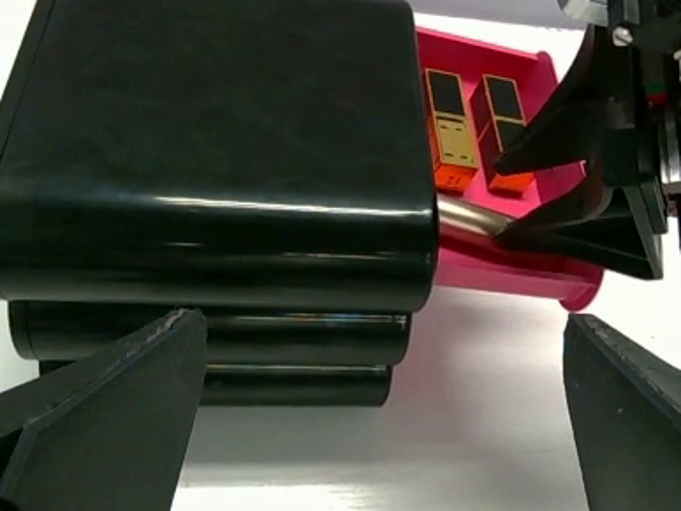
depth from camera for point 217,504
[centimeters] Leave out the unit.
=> 40.2
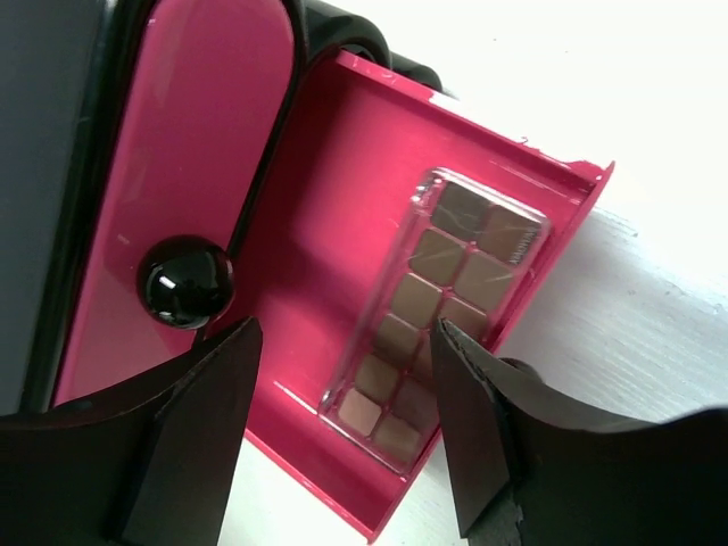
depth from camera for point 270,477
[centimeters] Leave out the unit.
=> 34.9
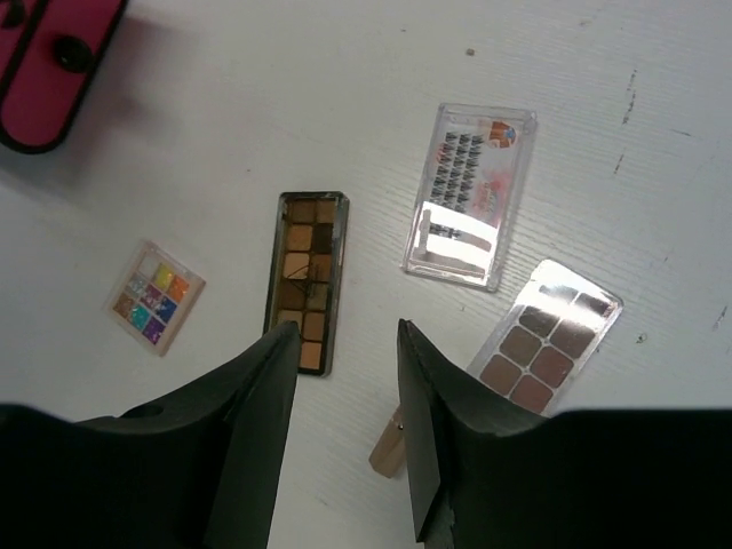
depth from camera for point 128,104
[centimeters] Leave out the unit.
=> 40.9
